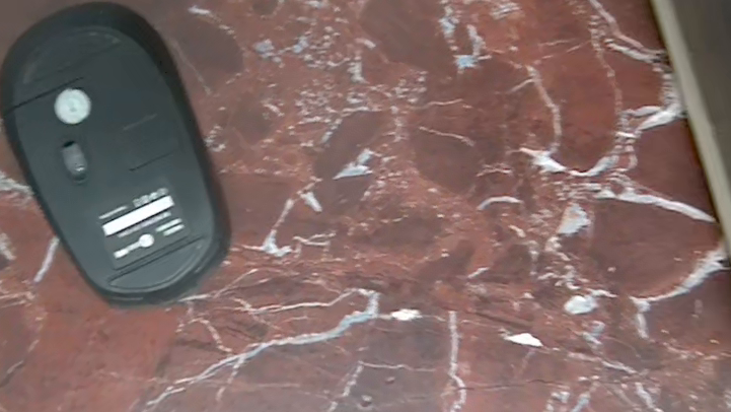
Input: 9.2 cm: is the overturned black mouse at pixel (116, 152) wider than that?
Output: no
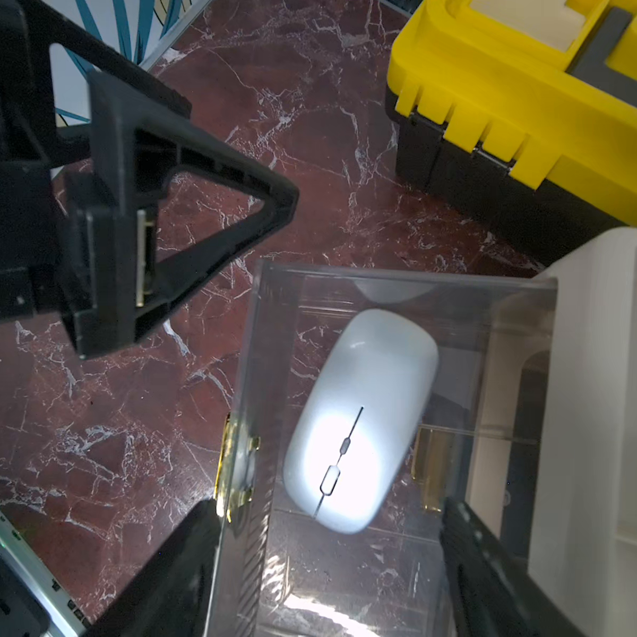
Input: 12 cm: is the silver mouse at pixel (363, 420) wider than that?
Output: no
